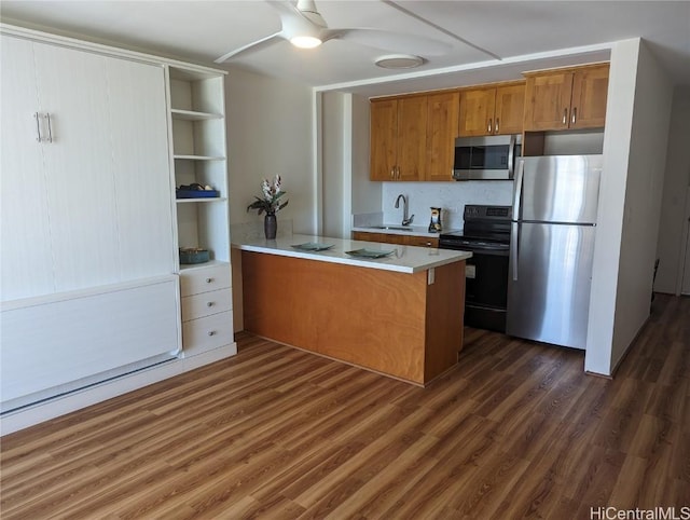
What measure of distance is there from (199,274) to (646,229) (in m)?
3.73

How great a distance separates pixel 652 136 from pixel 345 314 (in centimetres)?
287

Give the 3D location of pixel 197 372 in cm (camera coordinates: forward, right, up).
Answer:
(349, -109, -83)

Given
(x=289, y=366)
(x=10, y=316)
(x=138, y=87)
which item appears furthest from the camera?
(x=289, y=366)

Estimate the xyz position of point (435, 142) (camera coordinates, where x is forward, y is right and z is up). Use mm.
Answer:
(4828, 922, 1198)

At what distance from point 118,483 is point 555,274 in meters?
3.35

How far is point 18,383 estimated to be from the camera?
8.59 feet

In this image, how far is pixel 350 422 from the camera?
2.77 m

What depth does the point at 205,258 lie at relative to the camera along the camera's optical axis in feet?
12.2

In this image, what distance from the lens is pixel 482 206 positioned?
4750 millimetres

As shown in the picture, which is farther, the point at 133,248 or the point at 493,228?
the point at 493,228

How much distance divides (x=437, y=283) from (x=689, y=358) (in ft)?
7.49

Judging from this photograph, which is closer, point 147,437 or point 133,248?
point 147,437

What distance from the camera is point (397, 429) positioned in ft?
8.81

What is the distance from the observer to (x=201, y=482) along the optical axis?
221cm

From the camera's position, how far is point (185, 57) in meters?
3.60

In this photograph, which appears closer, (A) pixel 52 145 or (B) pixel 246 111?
(A) pixel 52 145

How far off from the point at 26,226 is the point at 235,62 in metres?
1.99

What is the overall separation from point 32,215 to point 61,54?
923mm

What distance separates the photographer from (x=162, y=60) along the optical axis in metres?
3.11

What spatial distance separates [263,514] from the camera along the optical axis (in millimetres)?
2004

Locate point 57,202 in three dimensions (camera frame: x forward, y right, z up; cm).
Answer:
(273, -166, 33)

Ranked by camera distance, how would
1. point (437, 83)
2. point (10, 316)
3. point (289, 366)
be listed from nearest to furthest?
point (10, 316)
point (289, 366)
point (437, 83)
